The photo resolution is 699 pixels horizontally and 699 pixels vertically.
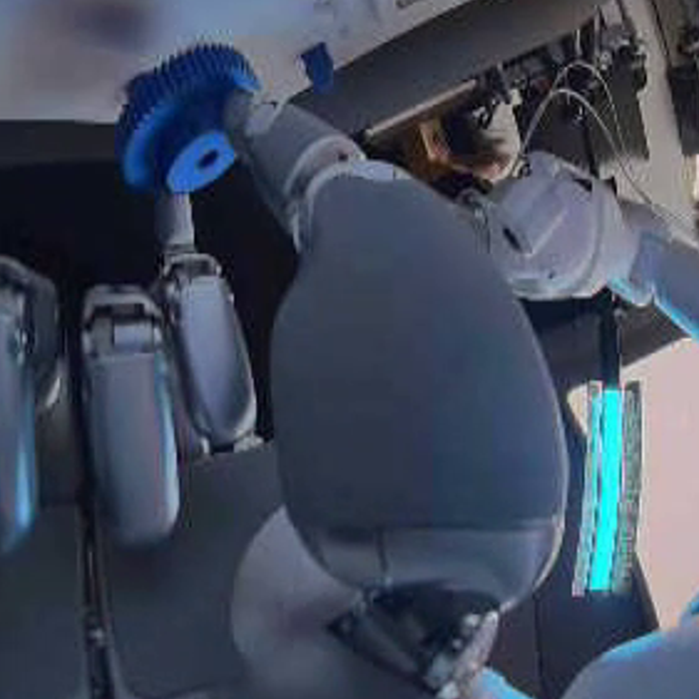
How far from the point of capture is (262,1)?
0.385 ft

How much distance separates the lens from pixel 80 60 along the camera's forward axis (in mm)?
84

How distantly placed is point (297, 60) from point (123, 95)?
0.411 feet

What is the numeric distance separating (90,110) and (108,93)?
0.016m

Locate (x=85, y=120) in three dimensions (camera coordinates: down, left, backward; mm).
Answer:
(-98, 144, -126)

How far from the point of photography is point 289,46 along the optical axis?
172mm

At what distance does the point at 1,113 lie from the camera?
2.95 inches

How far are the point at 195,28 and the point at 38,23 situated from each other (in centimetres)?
7.4

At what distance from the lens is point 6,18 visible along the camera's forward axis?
43 millimetres

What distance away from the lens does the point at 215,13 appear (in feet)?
0.356

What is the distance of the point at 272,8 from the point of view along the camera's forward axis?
126 mm

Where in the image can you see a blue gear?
(187, 120)

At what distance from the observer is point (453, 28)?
0.257 metres

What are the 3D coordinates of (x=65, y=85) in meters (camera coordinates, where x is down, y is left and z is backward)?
(-0.090, 0.123, -0.091)
